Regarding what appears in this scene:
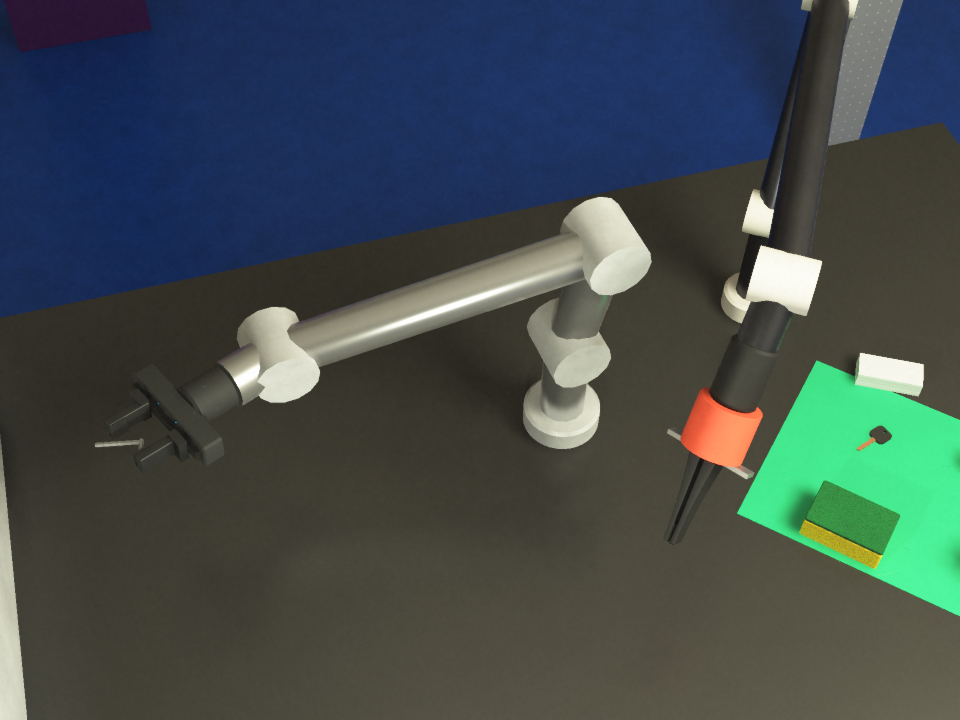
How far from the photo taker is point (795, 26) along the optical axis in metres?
3.483

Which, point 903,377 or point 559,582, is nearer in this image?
point 559,582

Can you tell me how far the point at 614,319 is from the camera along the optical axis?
1834mm

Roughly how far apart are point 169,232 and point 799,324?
1.649 metres

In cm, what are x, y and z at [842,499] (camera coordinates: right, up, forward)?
(44.3, -17.0, 160.8)

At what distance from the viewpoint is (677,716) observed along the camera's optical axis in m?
1.475

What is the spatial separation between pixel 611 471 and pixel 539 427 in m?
0.107

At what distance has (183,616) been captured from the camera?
154.3cm

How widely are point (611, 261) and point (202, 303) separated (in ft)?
2.187

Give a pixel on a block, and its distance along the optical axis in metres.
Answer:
(889, 374), 1.750 metres

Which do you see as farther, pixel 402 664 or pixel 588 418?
pixel 588 418

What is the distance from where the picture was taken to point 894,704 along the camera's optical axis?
148.7cm

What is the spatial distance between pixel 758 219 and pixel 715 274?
0.685 feet

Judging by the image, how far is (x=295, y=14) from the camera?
137.29 inches

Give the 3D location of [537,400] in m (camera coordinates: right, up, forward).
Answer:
(0.074, -0.052, 1.701)

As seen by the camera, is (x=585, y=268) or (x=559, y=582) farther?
(x=559, y=582)

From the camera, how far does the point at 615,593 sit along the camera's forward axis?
1.569 m

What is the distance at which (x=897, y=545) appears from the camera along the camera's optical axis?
5.295 ft
